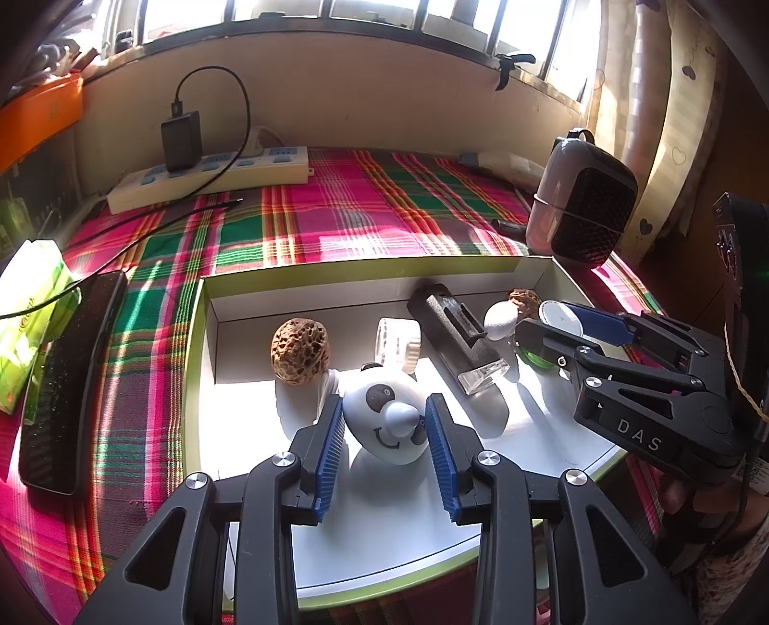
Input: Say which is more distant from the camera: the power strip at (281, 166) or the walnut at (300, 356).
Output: The power strip
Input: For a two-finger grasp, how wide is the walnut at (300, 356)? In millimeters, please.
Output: 27 mm
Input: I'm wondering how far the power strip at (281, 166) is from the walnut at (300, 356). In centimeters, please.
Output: 24.5 cm
